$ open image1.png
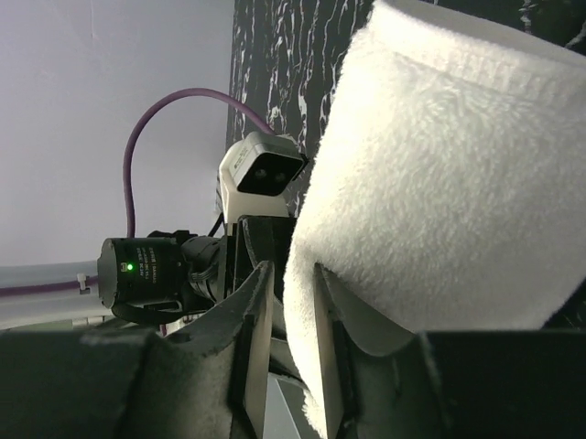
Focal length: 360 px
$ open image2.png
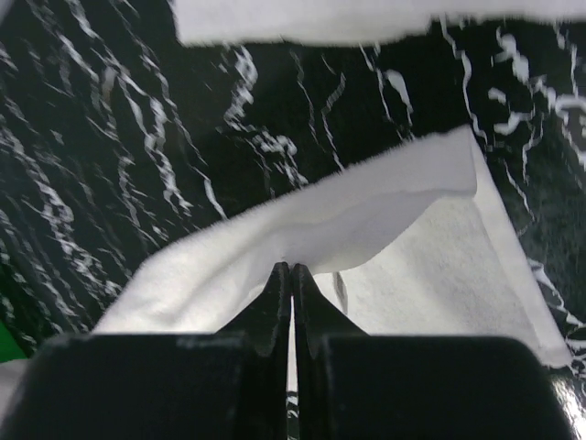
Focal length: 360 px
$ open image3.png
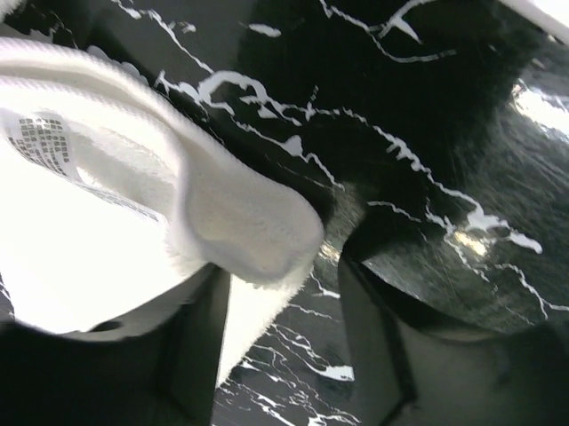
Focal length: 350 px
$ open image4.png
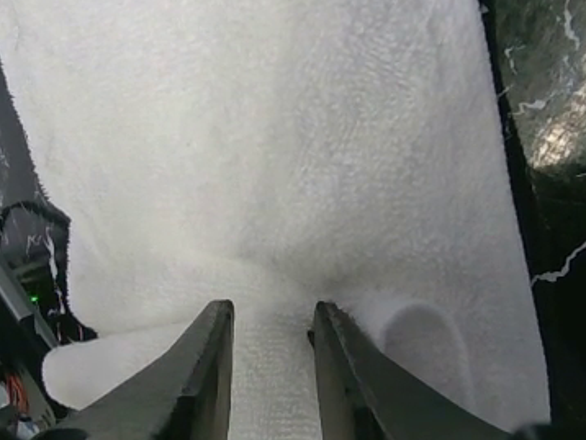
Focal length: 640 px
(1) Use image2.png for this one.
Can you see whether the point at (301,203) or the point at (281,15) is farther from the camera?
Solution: The point at (301,203)
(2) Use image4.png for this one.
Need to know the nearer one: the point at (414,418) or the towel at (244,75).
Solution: The point at (414,418)
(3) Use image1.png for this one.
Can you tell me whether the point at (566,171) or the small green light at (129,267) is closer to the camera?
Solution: The point at (566,171)
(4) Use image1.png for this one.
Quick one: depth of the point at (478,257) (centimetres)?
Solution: 12.7 cm
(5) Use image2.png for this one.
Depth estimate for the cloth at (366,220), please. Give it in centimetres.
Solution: 28.8 cm
